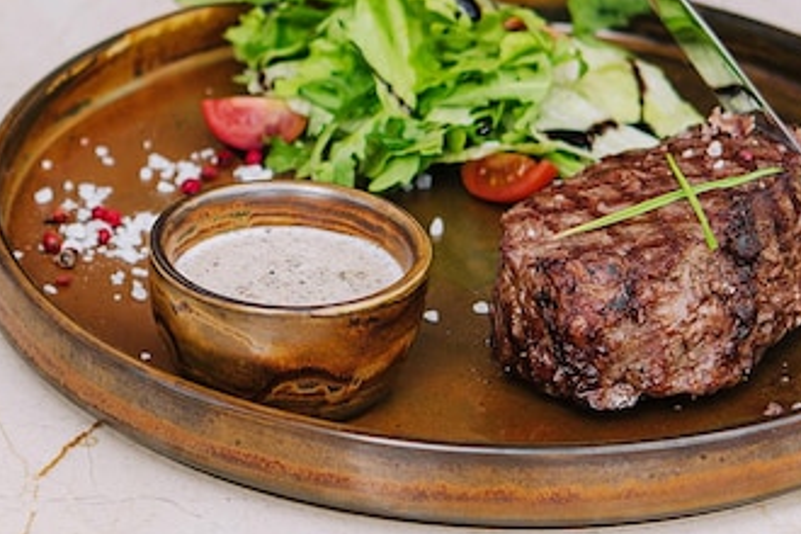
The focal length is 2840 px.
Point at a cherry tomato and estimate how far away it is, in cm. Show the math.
Location: (251, 120)
Opposite edges: (202, 112), (304, 125)
Size in pixels = √((304 - 202)² + (125 - 112)²) = 103 px
True size ≈ 2.8 cm
Depth = focal length · true size / size in pixels = 2840 · 2.8 / 103 = 77.2 cm
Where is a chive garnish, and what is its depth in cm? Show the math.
Location: (673, 197)
Opposite edges: (554, 236), (780, 168)
Size in pixels = √((780 - 554)² + (236 - 168)²) = 236 px
True size ≈ 5.9 cm
Depth = focal length · true size / size in pixels = 2840 · 5.9 / 236 = 71.0 cm
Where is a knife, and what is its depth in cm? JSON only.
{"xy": [695, 32], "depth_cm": 78.5}
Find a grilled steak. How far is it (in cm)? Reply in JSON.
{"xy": [675, 270], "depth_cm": 69.6}
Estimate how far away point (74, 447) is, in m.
0.661
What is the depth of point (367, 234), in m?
0.699
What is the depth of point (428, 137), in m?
0.769
